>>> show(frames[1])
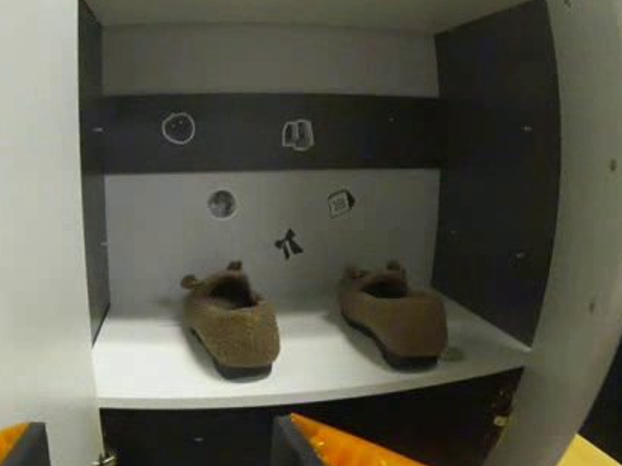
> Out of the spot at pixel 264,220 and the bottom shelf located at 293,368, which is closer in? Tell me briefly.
I'd say the bottom shelf located at 293,368.
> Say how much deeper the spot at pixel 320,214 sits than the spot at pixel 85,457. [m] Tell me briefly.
0.374 m behind.
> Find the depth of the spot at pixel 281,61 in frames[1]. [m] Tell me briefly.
0.648 m.
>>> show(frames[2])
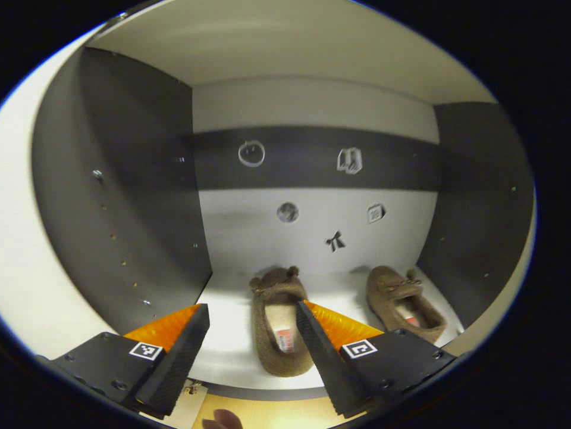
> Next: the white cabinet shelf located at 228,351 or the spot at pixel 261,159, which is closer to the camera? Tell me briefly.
It's the white cabinet shelf located at 228,351.
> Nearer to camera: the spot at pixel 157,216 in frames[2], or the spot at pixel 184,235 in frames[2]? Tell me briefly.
The spot at pixel 157,216 in frames[2] is closer to the camera.
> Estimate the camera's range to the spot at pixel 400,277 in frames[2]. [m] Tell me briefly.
That's 0.265 m.
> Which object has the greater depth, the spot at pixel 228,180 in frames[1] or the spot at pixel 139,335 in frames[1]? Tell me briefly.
The spot at pixel 228,180 in frames[1] is the more distant one.
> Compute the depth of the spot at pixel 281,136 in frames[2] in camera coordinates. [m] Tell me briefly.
I'd estimate 0.289 m.
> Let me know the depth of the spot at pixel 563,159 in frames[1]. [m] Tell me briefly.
It's about 0.469 m away.
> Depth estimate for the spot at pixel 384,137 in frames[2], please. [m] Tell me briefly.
About 0.290 m.
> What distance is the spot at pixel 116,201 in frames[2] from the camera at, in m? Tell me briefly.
Estimated at 0.121 m.
